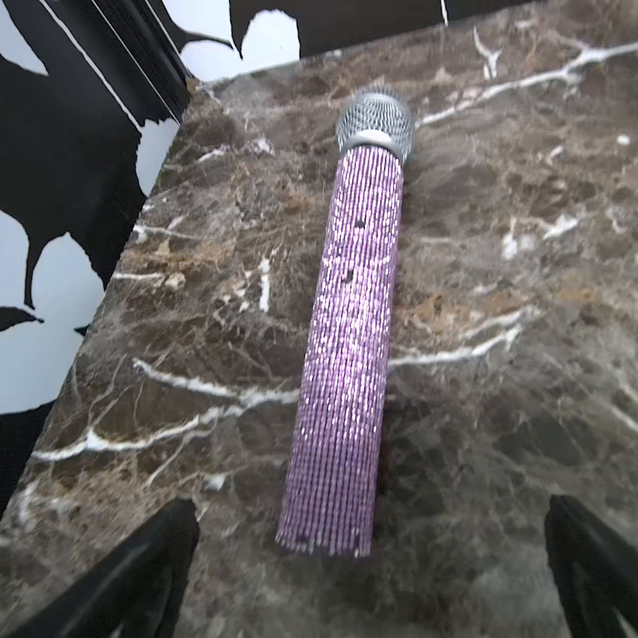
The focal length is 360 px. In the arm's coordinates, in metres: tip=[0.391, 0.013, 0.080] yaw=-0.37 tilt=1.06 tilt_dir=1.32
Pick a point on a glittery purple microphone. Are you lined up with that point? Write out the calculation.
Glittery purple microphone: pixel (348, 343)
Spot straight below the gripper: (399, 527)
Gap right in the picture ≈ -0.012 m
Gap up in the picture ≈ 0.061 m
Picture right, in the arm's axes = (cos(yaw), sin(yaw)) = (cos(-0.37), sin(-0.37)) = (0.932, -0.362)
Picture up, in the arm's axes = (-sin(yaw), cos(yaw)) = (0.362, 0.932)
Move = gap right × picture right + gap up × picture up = -0.012 × (0.932, -0.362) + 0.061 × (0.362, 0.932) = (0.011, 0.061) m
Target = tip + move = (0.391, 0.013) + (0.011, 0.061) = (0.402, 0.074) m
Distance to move = √(0.011² + 0.061²) = 0.062 m
Lined up (within 0.02 m)? 0.062 ≥ 0.02, so no
